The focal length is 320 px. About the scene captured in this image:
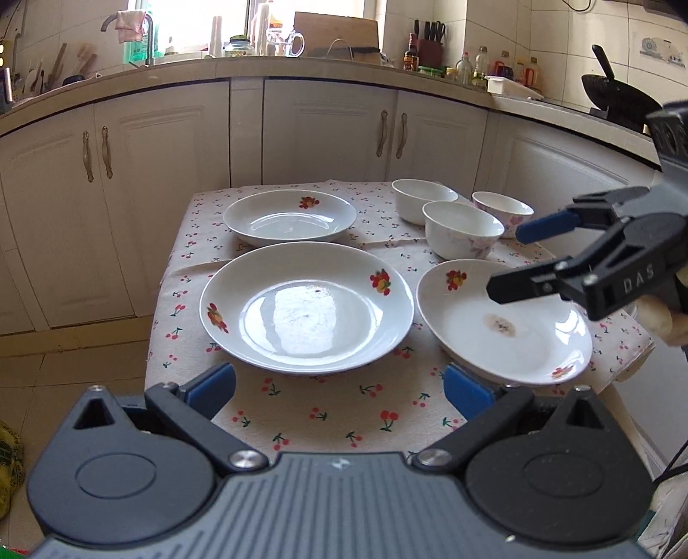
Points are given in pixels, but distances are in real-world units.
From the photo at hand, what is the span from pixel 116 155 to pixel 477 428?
35.42 inches

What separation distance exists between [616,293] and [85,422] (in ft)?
0.60

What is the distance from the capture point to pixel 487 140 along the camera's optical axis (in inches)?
37.21

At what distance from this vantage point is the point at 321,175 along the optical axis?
86.5 cm

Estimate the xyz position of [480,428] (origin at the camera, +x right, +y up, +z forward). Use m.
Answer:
(0.035, -0.035, 0.069)

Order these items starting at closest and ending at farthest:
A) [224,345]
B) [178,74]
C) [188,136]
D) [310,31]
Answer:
1. [224,345]
2. [178,74]
3. [188,136]
4. [310,31]

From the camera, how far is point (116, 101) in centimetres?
53.8

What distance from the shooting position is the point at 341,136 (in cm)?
81.7

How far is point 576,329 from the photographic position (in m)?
0.25

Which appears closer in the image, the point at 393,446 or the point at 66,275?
the point at 393,446

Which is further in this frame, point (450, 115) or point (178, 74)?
point (450, 115)

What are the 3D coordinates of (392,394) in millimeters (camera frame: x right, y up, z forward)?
(37, -76, 221)

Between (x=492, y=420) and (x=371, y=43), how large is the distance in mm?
1388

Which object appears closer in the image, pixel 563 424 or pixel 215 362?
pixel 563 424

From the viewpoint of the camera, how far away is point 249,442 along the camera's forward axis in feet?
0.59

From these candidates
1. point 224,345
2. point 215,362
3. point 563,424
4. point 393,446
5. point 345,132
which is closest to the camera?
point 563,424

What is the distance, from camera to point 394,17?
100.7cm

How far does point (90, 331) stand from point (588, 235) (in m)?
1.55

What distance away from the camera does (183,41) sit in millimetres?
855

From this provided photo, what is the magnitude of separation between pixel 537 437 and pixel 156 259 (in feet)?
3.16

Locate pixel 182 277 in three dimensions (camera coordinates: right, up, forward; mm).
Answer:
(-177, 13, 327)

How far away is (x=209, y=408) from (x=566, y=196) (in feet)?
3.14

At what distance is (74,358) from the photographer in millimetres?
810
